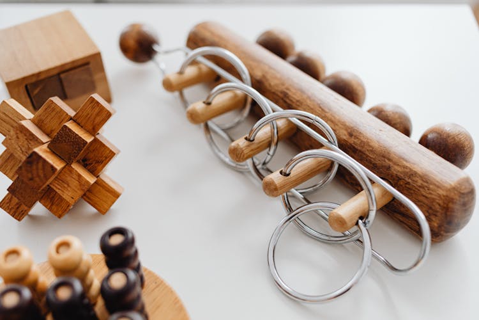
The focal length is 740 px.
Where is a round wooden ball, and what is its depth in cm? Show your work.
Location: (449, 143)
Edge pixels: (426, 130), (473, 155)
Size in the image = sqrt((473 - 426)^2 + (155 - 130)^2) = 53 px
Actual size ≈ 1.9 cm
Depth = focal length * actual size / size in the image = 740 * 1.9 / 53 = 26.5 cm
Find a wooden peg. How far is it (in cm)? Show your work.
Location: (294, 176)
Edge pixels: (263, 190), (330, 160)
Size in the image = sqrt((330 - 263)^2 + (190 - 160)^2) = 73 px
Actual size ≈ 2.7 cm
Depth = focal length * actual size / size in the image = 740 * 2.7 / 73 = 27.4 cm
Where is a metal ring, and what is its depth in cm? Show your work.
Location: (325, 296)
Edge pixels: (269, 247), (367, 266)
Size in the image = sqrt((367 - 269)^2 + (266 - 247)^2) = 100 px
Actual size ≈ 3.4 cm
Depth = focal length * actual size / size in the image = 740 * 3.4 / 100 = 25.2 cm
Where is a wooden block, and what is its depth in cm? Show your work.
Location: (40, 168)
Edge pixels: (23, 180), (56, 155)
Size in the image = sqrt((56 - 23)^2 + (180 - 155)^2) = 41 px
Actual size ≈ 1.4 cm
Depth = focal length * actual size / size in the image = 740 * 1.4 / 41 = 25.3 cm
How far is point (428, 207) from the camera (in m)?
0.25
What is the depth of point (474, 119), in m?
0.32
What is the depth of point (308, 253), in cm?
26.8
